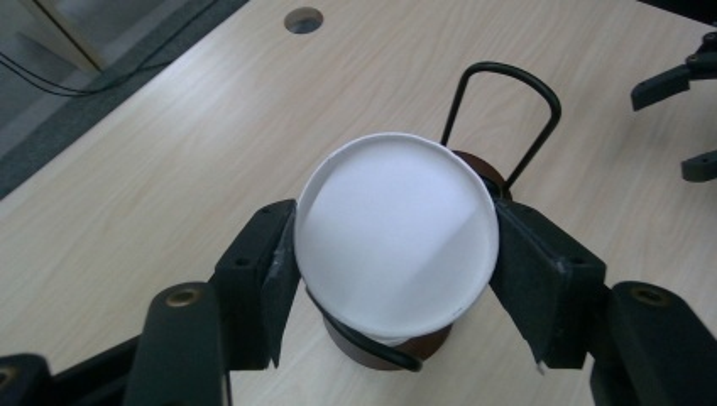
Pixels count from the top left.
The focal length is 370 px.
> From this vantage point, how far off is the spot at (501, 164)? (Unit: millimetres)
348 mm
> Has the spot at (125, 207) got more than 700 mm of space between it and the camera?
No
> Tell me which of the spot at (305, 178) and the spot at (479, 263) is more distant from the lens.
The spot at (305, 178)
